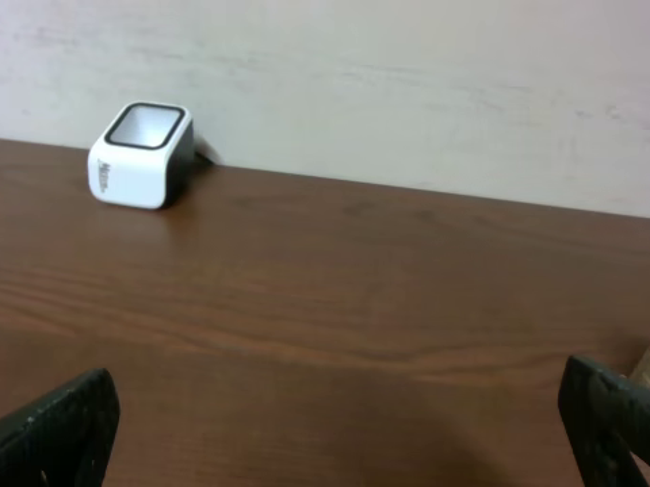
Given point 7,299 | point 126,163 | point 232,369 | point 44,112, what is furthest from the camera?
point 44,112

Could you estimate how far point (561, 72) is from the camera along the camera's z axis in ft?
1.726

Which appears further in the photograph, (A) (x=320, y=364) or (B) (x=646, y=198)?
(B) (x=646, y=198)

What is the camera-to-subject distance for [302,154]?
60.1 cm

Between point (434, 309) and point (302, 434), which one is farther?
point (434, 309)

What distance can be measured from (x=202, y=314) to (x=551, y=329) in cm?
30.0

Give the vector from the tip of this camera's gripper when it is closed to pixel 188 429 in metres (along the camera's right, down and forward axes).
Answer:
(-0.084, 0.079, 0.174)

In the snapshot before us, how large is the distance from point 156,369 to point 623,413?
0.954 ft

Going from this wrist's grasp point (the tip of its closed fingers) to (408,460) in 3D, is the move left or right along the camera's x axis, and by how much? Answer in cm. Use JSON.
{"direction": "right", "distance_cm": 4.9}

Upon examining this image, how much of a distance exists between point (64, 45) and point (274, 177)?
307 millimetres

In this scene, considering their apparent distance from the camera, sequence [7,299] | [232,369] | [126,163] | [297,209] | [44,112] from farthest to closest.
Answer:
[44,112] > [297,209] > [126,163] > [7,299] > [232,369]

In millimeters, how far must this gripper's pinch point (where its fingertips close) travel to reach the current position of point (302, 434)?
198

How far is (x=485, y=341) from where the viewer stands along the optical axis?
362 mm

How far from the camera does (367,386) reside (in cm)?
31.0

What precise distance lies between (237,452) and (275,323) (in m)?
0.113

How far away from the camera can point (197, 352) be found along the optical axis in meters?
0.322

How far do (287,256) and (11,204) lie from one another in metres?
0.305

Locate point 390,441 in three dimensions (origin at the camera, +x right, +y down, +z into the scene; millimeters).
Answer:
(41, 125, 275)

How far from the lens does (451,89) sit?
54.5cm

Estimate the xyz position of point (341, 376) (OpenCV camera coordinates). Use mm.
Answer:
(12, 96, 315)

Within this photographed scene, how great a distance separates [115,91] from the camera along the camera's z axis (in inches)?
22.48

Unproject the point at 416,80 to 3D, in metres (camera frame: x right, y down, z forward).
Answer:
(0.114, -0.203, 0.543)

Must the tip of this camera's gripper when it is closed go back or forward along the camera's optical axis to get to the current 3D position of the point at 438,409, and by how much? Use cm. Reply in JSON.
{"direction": "forward", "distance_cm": 20.4}

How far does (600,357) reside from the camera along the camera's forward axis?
0.358 metres

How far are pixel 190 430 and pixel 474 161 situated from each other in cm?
48.3

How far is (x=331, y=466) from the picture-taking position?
25.8 cm

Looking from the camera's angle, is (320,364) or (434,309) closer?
(320,364)
